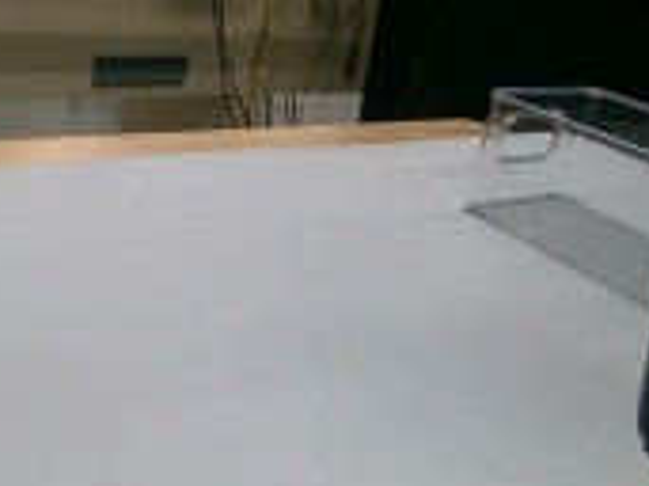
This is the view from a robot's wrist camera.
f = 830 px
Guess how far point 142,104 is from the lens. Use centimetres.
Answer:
167.2 cm
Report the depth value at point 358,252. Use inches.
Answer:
17.0 in
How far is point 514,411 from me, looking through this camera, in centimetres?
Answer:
32.4 cm
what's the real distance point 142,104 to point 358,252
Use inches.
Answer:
52.5 in
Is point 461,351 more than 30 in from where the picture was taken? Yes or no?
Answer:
no
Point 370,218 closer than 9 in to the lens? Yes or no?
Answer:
no
